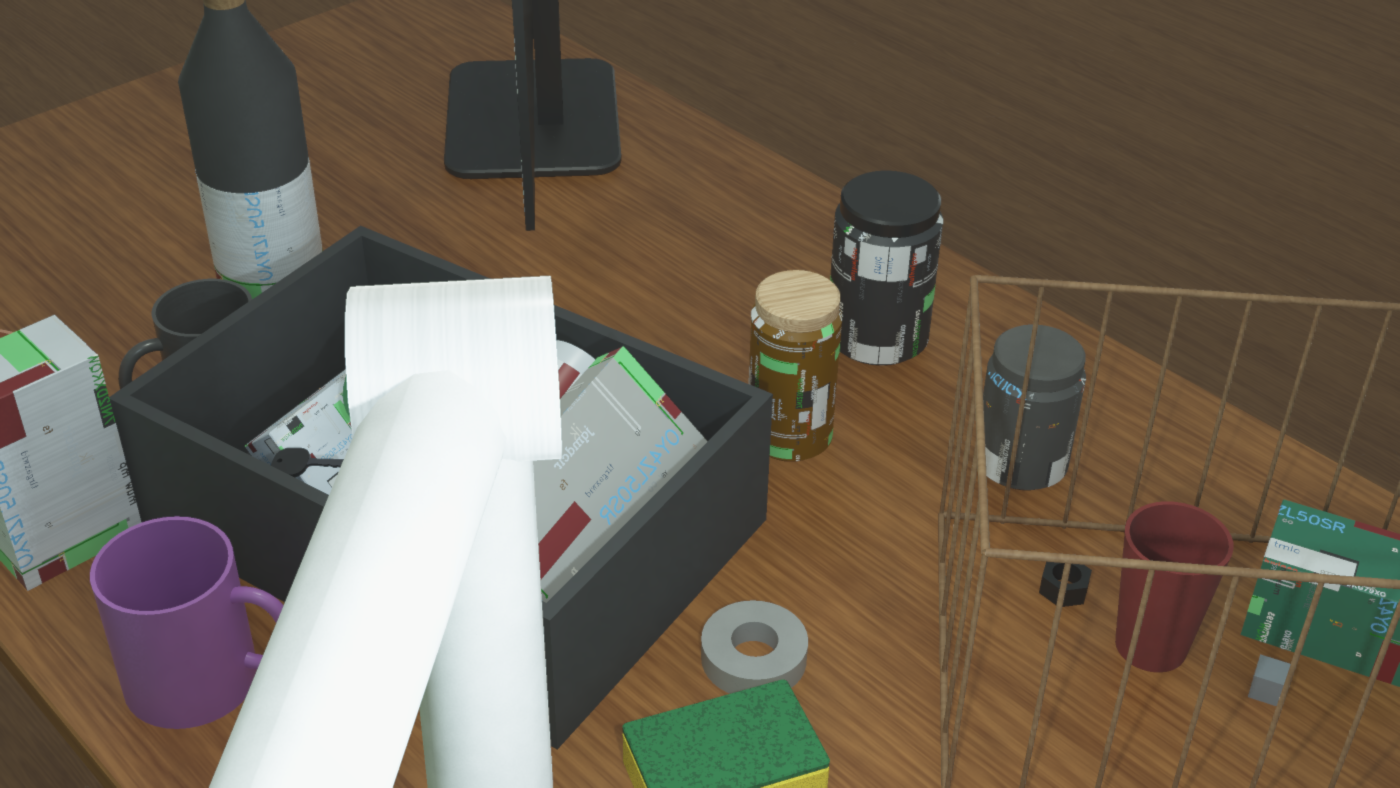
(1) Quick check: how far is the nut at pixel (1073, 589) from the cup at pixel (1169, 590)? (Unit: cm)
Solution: The direct distance between the nut at pixel (1073, 589) and the cup at pixel (1169, 590) works out to 11 cm.
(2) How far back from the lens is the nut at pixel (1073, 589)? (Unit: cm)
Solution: From where the picture was taken, the nut at pixel (1073, 589) is about 121 cm away.
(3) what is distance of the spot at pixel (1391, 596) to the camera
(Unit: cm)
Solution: Relative to the camera, the spot at pixel (1391, 596) sits at a depth of 113 cm.
